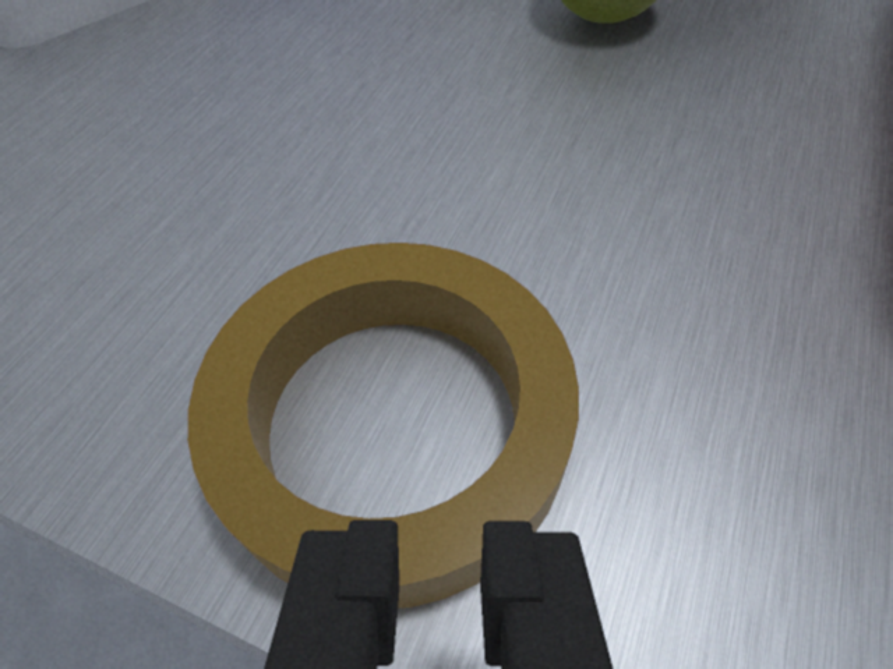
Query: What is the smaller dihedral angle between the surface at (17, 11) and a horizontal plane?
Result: 90°
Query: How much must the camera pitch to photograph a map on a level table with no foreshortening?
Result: 35°
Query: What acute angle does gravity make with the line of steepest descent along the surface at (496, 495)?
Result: 90°
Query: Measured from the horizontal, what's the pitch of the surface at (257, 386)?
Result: 89°
